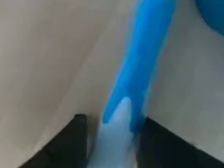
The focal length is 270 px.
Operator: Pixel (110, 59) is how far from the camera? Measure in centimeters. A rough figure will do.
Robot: 9
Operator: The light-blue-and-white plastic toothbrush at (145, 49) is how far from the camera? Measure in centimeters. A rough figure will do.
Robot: 9
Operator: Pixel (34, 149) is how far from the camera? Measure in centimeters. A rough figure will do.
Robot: 10
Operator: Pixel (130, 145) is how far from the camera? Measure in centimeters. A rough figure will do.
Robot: 10
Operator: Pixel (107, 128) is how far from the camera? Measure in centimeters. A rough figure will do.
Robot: 9
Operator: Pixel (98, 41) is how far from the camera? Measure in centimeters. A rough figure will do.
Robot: 9
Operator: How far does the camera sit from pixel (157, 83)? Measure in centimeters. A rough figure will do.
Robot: 9
